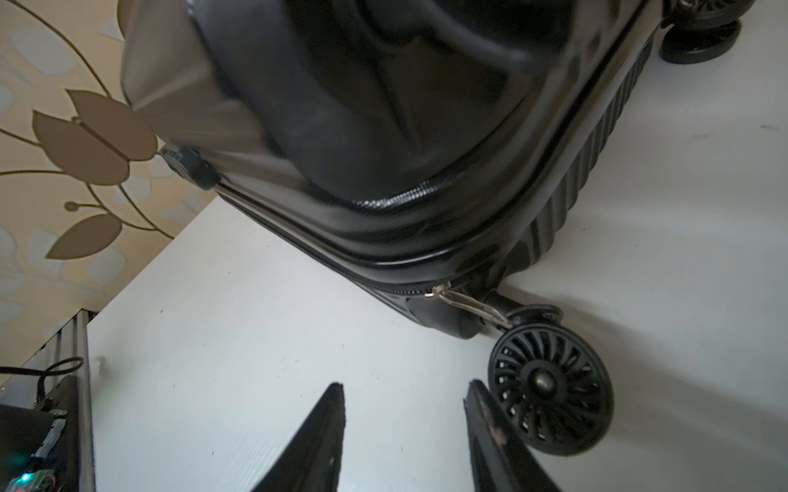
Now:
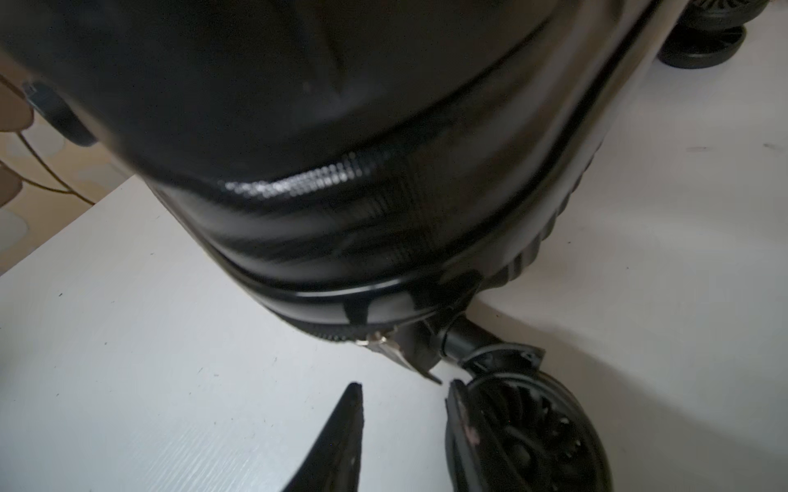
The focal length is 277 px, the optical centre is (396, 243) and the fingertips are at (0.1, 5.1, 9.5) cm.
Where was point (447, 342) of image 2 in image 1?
[485, 309]
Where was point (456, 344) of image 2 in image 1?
[491, 310]
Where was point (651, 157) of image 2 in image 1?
[657, 151]
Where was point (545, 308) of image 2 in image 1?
[566, 286]
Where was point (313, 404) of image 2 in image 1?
[378, 376]
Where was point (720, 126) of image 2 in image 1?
[720, 114]
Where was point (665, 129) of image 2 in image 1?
[669, 123]
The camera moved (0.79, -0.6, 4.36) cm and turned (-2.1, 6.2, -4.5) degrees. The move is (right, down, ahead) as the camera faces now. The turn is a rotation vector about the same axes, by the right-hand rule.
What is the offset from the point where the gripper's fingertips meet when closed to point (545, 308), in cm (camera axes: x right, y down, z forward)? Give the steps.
In image 1: (566, 286)
Lens distortion: small
Corrected for the turn = (566, 286) rotated by (2.1, -6.2, 4.5) degrees = (523, 285)
Parallax in y = 285 - 308 = -23 px
Pixels from centre = 285 - 243 = 42 px
Depth = (focal length * move down - pixels from centre * move ahead) / parallax = (277 * (-0.6) - 42 * 4.36) / (-23) = (-166.2 - 183.12) / (-23) = -349.32 / (-23) = 15.2 cm
Right of the camera: about 8.2 cm
Down from the camera: about 3.4 cm
Offset = (right, down, depth) - fingertips = (8.2, 3.4, 15.2) - (0.1, 5.1, 9.5) = (8.1, -1.7, 5.7) cm
If I closed now, would that point be between the fingertips? no
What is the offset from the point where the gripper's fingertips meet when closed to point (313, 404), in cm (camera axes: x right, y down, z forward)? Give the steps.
In image 1: (378, 376)
Lens distortion: small
Corrected for the turn = (378, 376) rotated by (2.1, -6.2, 4.5) degrees = (338, 363)
Parallax in y = 363 - 404 = -41 px
Pixels from centre = 363 - 243 = 120 px
Depth = (focal length * move down - pixels from centre * move ahead) / parallax = (277 * (-0.6) - 120 * 4.36) / (-41) = (-166.2 - 523.2) / (-41) = -689.4 / (-41) = 16.8 cm
Right of the camera: about -5.0 cm
Down from the camera: about 9.2 cm
Offset = (right, down, depth) - fingertips = (-5.0, 9.2, 16.8) - (0.1, 5.1, 9.5) = (-5.1, 4.1, 7.3) cm
If I closed now, would that point be between the fingertips? no
